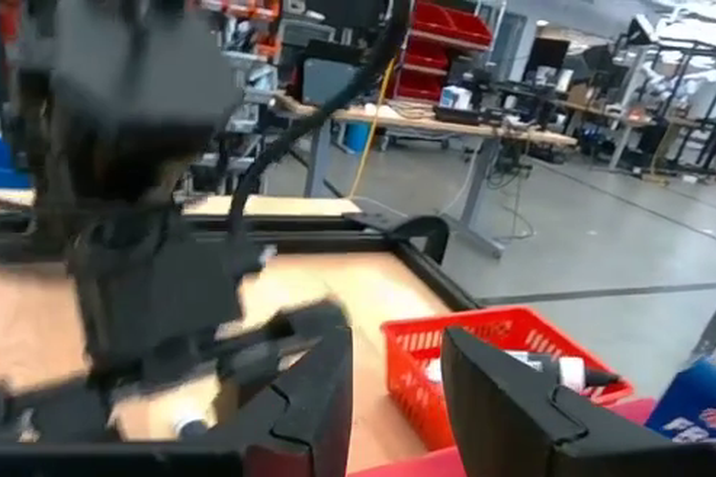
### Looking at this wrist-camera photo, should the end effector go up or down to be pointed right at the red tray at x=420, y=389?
down

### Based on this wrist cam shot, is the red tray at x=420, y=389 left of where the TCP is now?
no

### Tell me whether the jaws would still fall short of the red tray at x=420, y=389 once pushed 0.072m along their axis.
yes

